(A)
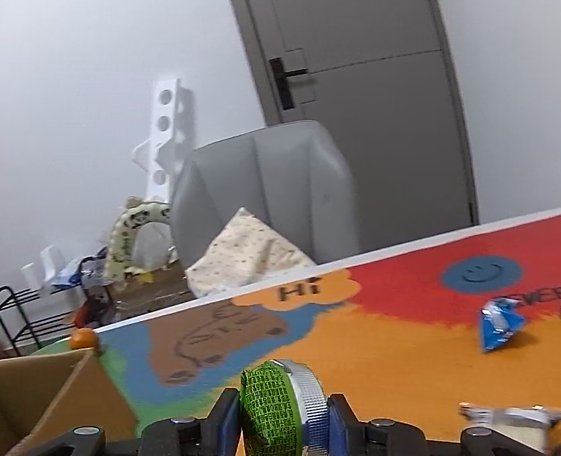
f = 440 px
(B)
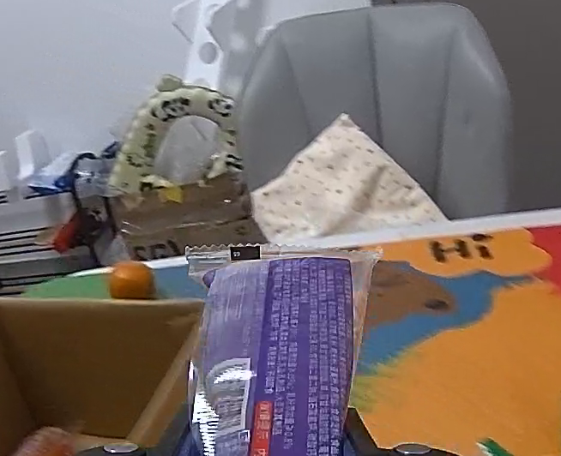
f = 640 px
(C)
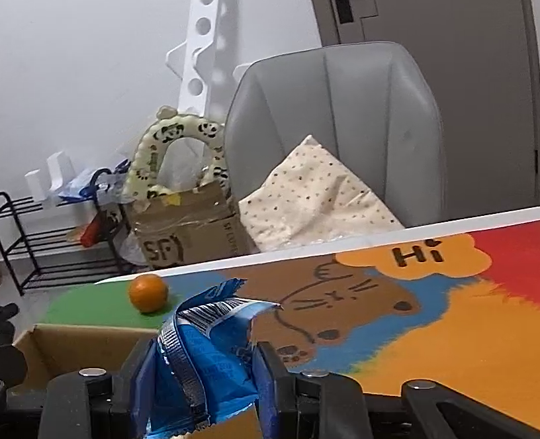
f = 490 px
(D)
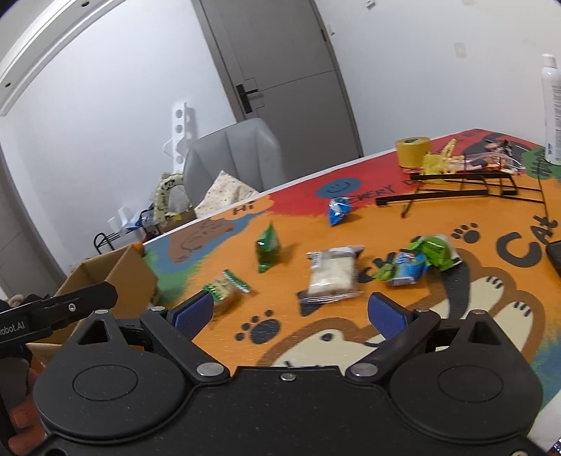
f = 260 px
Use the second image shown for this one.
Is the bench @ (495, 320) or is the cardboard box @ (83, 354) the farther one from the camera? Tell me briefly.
The bench is the farther one.
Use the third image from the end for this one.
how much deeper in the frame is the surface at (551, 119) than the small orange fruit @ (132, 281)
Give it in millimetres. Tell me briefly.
I'd say 1361 mm.
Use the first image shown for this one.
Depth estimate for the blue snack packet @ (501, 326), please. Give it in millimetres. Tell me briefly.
Close to 328 mm.
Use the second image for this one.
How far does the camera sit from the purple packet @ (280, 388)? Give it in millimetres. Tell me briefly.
I'd estimate 133 mm.
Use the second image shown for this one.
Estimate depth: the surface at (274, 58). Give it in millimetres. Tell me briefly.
1109 mm from the camera.
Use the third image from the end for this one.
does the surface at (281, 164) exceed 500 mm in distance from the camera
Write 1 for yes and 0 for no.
1
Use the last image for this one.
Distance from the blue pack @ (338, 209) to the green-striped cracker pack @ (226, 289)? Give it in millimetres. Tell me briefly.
Somewhere around 205 mm.
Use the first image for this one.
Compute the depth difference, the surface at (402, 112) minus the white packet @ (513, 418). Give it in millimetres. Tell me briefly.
1684 mm more distance.
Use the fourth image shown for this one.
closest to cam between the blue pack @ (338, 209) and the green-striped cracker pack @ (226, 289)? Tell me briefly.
the green-striped cracker pack
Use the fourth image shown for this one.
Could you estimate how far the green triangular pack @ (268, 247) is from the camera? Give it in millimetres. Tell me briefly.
It's 352 mm away.
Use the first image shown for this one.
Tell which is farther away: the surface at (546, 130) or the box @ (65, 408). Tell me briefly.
The surface at (546, 130) is more distant.
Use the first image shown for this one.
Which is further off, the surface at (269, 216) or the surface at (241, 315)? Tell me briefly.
The surface at (269, 216) is more distant.
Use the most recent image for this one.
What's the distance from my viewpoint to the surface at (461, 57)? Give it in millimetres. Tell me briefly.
Depth: 571 mm.
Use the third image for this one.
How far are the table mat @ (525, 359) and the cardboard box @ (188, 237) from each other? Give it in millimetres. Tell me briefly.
My estimate is 1570 mm.
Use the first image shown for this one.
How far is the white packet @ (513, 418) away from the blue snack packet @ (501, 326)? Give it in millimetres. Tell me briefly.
Somewhere around 117 mm.
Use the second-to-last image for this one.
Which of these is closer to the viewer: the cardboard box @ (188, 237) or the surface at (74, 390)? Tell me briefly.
The surface at (74, 390).
